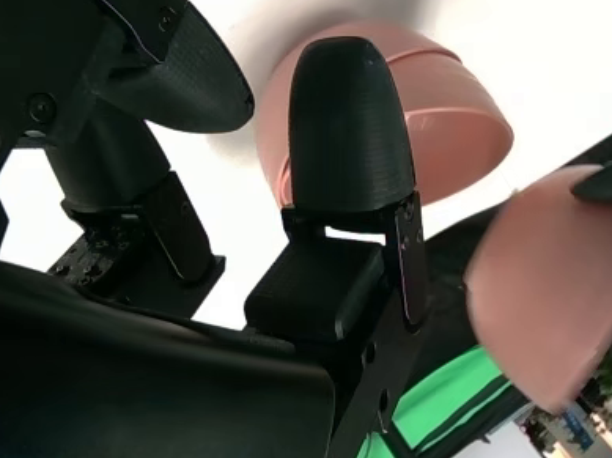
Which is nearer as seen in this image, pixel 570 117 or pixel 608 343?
pixel 608 343

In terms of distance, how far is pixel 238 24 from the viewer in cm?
29.1

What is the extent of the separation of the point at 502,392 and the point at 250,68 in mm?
1003

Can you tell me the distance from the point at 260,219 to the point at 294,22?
154mm

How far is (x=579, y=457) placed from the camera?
459.9 cm

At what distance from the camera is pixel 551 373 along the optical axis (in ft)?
0.891

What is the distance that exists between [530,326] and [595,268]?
0.135 feet

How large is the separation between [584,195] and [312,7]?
0.521 feet

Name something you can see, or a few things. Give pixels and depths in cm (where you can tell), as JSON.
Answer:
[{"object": "stacked bowls", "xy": [450, 123]}, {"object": "held bowl", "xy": [560, 290], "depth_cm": 26.7}]

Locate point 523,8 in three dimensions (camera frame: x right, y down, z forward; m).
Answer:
(0.150, -0.152, 0.417)

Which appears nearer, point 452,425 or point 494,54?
point 494,54

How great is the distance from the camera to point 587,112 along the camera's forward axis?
635mm

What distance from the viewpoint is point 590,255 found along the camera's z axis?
10.23 inches

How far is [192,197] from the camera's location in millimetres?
368

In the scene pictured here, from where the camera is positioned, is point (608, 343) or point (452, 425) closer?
point (608, 343)

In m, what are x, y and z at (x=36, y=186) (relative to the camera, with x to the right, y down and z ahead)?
(-0.124, -0.020, 0.296)

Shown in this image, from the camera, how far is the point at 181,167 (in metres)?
0.343

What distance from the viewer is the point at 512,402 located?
1.230 meters
